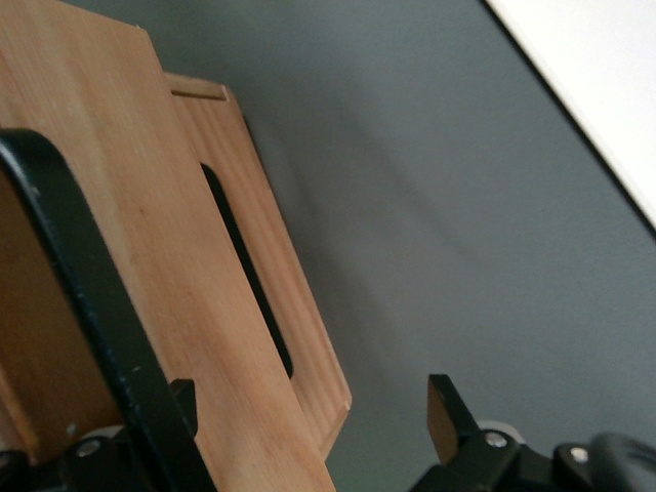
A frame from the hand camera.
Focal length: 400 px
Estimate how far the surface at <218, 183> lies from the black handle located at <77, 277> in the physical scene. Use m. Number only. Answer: 0.219
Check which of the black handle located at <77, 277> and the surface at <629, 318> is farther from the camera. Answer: surface at <629, 318>
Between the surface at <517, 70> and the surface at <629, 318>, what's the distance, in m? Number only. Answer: 0.210
